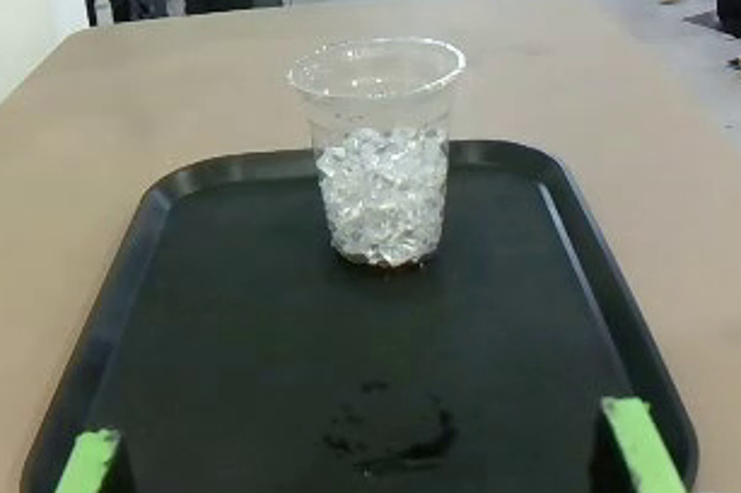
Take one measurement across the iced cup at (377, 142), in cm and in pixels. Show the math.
Physical span: about 11.6 cm
Edges: (377, 39), (377, 267)
Span in the image = 267 - 39 = 228 px
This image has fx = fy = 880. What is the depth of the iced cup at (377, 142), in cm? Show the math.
Depth = focal length * physical span / span in the image = 880 * 11.6 / 228 = 44.8 cm
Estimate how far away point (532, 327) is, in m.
0.38
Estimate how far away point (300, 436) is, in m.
0.34
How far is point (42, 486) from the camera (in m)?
0.31
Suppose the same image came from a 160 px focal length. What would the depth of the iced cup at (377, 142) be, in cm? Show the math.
Depth = focal length * physical span / span in the image = 160 * 11.6 / 228 = 8.1 cm
